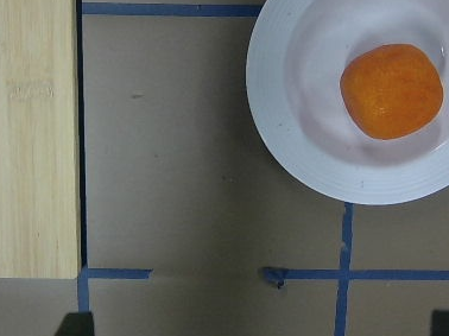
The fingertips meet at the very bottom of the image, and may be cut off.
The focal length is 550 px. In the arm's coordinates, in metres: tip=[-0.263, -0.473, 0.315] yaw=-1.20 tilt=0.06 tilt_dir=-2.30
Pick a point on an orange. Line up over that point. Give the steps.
Orange: at (392, 90)
Going straight down, the gripper lands at: (221, 133)
Gap right in the image: about 0.126 m
Gap up in the image: about 0.041 m
Image right, in the arm's axes = (cos(yaw), sin(yaw)) = (cos(-1.20), sin(-1.20)) = (0.362, -0.932)
Image up, in the arm's axes = (-sin(yaw), cos(yaw)) = (0.932, 0.362)
Move = gap right * image right + gap up * image up = 0.126 * (0.362, -0.932) + 0.041 * (0.932, 0.362) = (0.084, -0.103) m
Target = tip + move = (-0.263, -0.473) + (0.084, -0.103) = (-0.179, -0.576) m
Length of the move = sqrt(0.084^2 + (-0.103)^2) = 0.133 m
Lined up before the move (within 0.02 m)? 0.133 >= 0.02, so no
